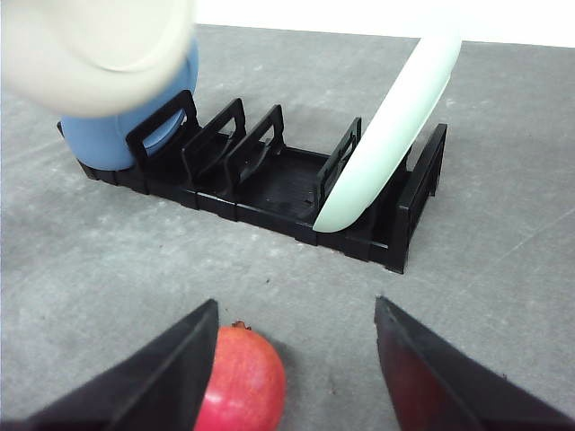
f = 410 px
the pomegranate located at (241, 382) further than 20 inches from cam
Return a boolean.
false
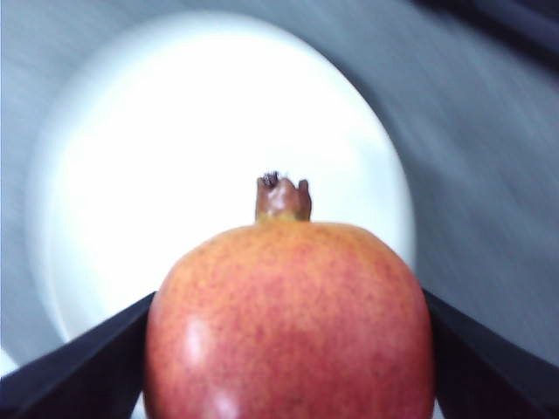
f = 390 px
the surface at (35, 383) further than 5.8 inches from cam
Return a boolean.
false
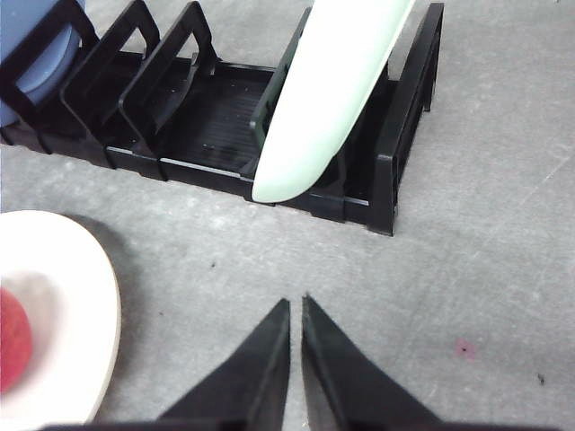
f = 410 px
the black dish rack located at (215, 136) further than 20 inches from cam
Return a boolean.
false
